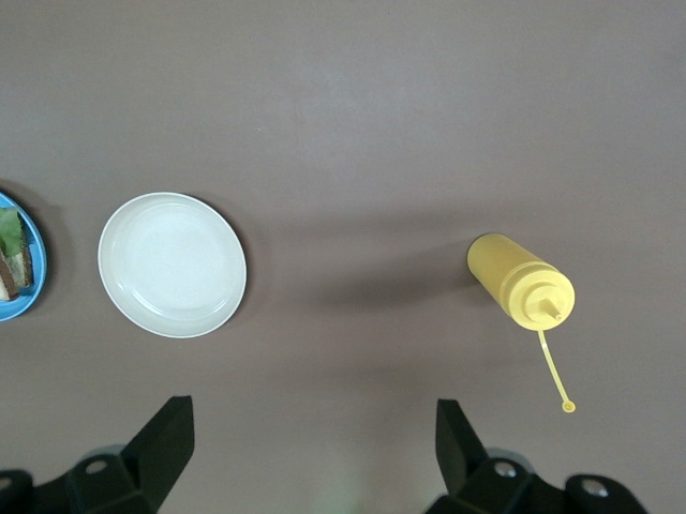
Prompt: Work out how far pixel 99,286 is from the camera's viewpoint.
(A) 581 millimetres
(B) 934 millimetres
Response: A

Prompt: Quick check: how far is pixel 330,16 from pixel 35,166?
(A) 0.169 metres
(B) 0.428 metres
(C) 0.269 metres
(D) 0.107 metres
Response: B

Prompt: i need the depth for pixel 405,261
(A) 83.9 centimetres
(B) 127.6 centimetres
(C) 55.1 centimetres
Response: C

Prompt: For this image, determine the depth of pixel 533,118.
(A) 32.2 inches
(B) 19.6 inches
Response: B

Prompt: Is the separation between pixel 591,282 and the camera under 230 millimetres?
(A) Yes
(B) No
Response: B

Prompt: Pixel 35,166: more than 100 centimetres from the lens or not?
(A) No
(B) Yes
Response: A

